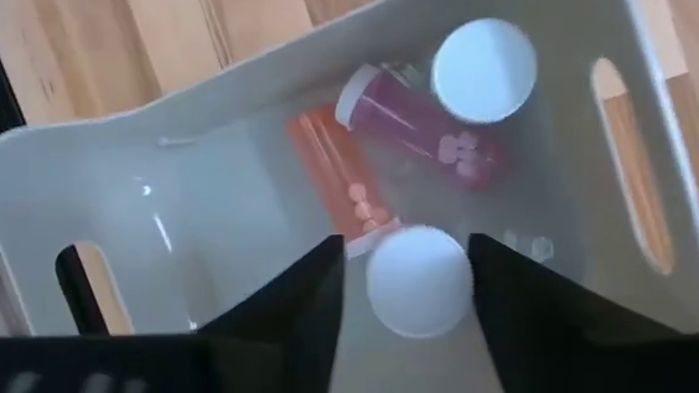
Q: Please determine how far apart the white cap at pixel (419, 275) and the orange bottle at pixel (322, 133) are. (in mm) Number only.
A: 84
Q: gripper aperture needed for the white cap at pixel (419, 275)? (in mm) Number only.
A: 26
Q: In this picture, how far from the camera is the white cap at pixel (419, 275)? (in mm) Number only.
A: 98
